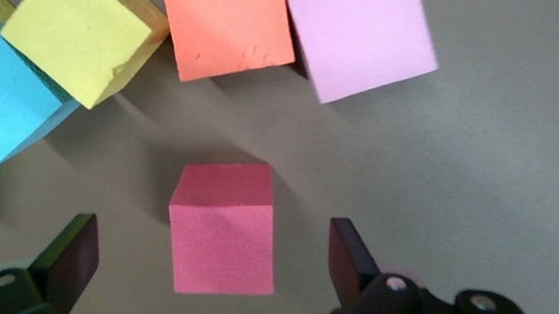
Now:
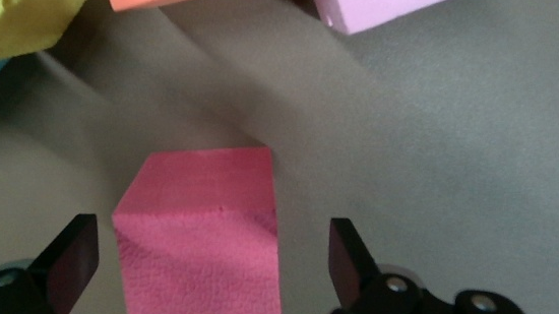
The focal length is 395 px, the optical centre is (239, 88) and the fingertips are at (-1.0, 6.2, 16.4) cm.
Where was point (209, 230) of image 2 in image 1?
[230, 218]
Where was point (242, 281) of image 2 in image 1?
[249, 252]
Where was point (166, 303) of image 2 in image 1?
[199, 264]
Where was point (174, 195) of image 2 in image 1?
[206, 194]
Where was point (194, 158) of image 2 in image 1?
[217, 169]
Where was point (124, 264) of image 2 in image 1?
[173, 237]
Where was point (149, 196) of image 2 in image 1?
[190, 194]
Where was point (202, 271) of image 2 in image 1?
[224, 244]
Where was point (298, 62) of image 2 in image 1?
[292, 108]
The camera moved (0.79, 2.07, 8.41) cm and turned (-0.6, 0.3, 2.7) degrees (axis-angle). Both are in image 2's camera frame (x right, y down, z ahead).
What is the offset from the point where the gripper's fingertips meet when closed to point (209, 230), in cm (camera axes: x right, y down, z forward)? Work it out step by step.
In image 1: (230, 218)
Lens distortion: small
With the camera's turn undone = (230, 218) rotated by (0.6, -0.3, -2.7) degrees = (234, 214)
Shift in x = 234 − 209 = 25 px
Pixels from centre = 234 − 239 = -5 px
Depth = (focal length × move right − pixels from centre × move ahead) / shift = (395 × 0.79 − (-5) × 8.41) / 25 = (312.05 − (-42.05)) / 25 = 354.1 / 25 = 14.2 cm
Right of the camera = (x − centre x) × depth / focal length = (209 − 239) × 14.2 / 395 = -1.1 cm
Down from the camera = (y − centre y) × depth / focal length = (230 − 88) × 14.2 / 395 = 5.1 cm
Offset = (right, down, depth) − fingertips = (-1.1, 5.1, 14.2) − (-1.0, 6.2, 16.4) = (-0.1, -1.1, -2.2) cm
Would the fingertips close on that exact spot? maybe
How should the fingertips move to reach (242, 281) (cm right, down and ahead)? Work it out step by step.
In image 1: (249, 252)
Lens distortion: small
With the camera's turn undone = (249, 252) rotated by (0.6, -0.3, -2.7) degrees = (254, 247)
Shift in y = 247 − 281 = -34 px
Pixels from centre = 247 − 88 = 159 px
Depth = (focal length × move down − pixels from centre × move ahead) / shift = (395 × 2.07 − 159 × 8.41) / (-34) = (817.65 − 1337.19) / (-34) = -519.54 / (-34) = 15.3 cm
Right of the camera = (x − centre x) × depth / focal length = (242 − 239) × 15.3 / 395 = 0.1 cm
Down from the camera = (y − centre y) × depth / focal length = (281 − 88) × 15.3 / 395 = 7.5 cm
Offset = (right, down, depth) − fingertips = (0.1, 7.5, 15.3) − (-1.0, 6.2, 16.4) = (1.1, 1.3, -1.1) cm
Would the fingertips close on that exact spot? maybe
